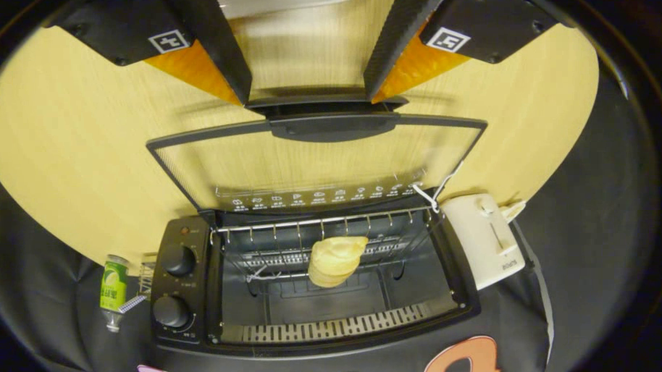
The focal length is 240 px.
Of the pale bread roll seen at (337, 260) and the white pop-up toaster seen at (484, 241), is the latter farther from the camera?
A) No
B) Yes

B)

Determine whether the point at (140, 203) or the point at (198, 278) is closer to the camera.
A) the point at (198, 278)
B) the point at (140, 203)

A)

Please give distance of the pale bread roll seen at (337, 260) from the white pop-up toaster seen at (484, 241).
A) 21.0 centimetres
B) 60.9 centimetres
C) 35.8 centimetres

A)

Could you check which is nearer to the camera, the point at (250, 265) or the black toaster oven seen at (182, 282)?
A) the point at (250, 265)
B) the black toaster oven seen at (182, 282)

B)

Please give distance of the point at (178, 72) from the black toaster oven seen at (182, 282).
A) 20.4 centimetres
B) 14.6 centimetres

A)

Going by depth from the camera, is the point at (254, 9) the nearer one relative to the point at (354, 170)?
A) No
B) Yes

B)

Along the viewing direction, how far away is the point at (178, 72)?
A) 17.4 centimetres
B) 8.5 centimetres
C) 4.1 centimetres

B)

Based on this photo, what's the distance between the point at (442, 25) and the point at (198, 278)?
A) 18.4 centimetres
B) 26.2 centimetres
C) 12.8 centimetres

B)

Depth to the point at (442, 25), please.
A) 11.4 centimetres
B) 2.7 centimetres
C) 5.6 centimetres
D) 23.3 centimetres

C)

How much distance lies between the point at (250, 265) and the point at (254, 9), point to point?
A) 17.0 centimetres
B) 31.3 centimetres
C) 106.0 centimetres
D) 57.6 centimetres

B)

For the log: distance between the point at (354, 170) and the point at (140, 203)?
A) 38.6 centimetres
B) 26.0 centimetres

B)

